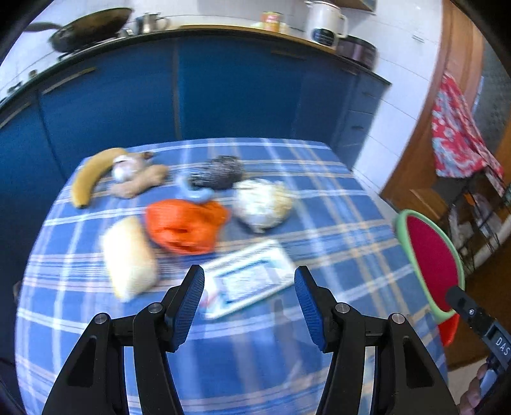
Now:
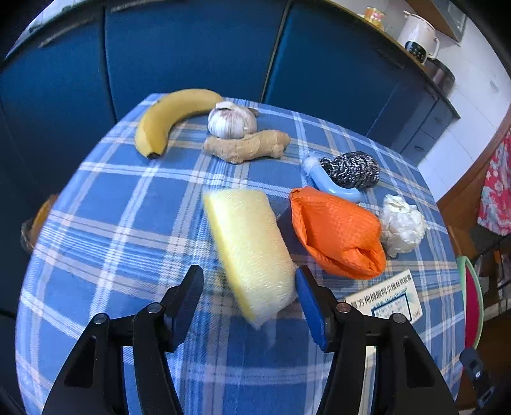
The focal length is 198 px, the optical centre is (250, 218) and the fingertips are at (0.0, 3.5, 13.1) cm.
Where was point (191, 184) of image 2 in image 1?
[104, 219]
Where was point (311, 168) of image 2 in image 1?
[179, 184]
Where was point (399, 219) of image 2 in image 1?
[246, 198]
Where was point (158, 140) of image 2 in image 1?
[83, 196]
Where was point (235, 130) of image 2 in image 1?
[128, 174]
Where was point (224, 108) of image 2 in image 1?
[120, 161]
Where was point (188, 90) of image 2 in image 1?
[101, 152]
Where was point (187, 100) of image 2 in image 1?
[101, 161]
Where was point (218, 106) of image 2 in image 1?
[116, 160]
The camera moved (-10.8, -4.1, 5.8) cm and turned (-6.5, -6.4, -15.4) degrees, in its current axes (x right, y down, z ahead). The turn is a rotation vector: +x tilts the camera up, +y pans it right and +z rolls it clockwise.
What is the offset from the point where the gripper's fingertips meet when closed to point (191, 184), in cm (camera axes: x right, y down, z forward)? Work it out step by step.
Match in image 1: (104, 219)
Lens distortion: too large to triangulate
Depth ~ 16.6 cm
Right of the camera ~ -5.2 cm
Down from the camera ~ -3.0 cm
From the fingertips = (right, down, depth) - fingertips = (-5.2, -3.0, 16.6) - (0.0, 3.5, 13.1) = (-5.2, -6.5, 3.5) cm
If I closed now, would that point be between the fingertips? no
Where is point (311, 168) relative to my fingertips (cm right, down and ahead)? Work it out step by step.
Match in image 1: (179, 184)
Lens distortion: too large to triangulate
Depth ~ 18.6 cm
Right of the camera ~ 6.0 cm
Down from the camera ~ -4.9 cm
From the fingertips = (right, down, depth) - fingertips = (6.0, -4.9, 18.6) - (0.0, 3.5, 13.1) = (6.0, -8.4, 5.5) cm
If I closed now, would that point be between the fingertips? no
